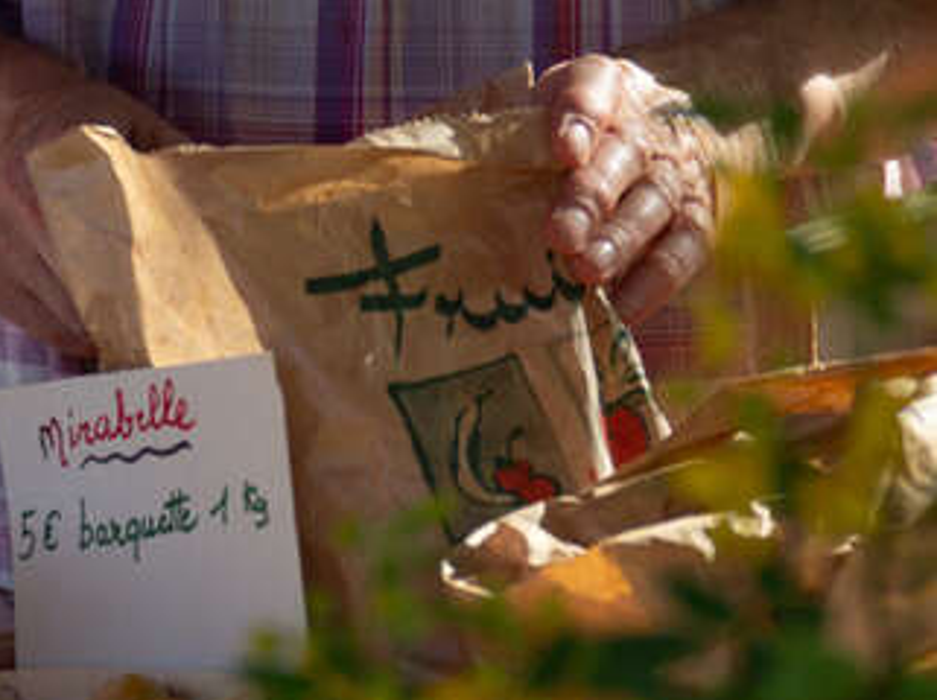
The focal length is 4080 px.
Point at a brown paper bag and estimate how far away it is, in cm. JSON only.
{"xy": [363, 313], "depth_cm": 156.0}
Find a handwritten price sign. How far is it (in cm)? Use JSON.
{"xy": [150, 517], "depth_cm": 160.0}
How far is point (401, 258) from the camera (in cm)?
156.3
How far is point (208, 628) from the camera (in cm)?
158.4
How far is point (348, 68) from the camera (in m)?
1.963
